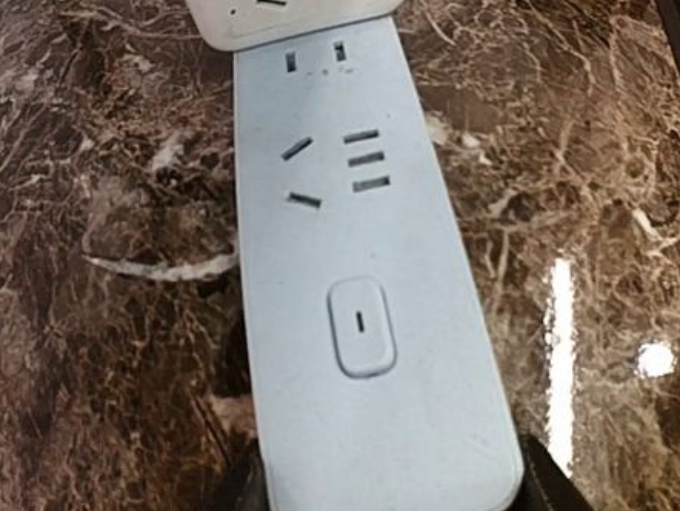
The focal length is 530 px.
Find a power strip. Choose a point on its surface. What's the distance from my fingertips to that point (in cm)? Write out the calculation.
Where the fingertips would meet: at (400, 465), depth ≈ 9.2 cm
Power strip: at (388, 437), depth ≈ 8.1 cm
Ahead = object depth - fingertip depth = 8.1 - 9.2 = -1.1 cm
Right of the fingertips ≈ -0.2 cm
Down from the fingertips ≈ -1.2 cm
Straight-line distance = √(ahead² + right² + down²) = √((-1.1)² + (-0.2)² + (-1.2)²) = 1.6 cm
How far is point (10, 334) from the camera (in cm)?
11.7
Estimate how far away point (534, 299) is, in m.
0.127
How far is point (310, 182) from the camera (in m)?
0.108
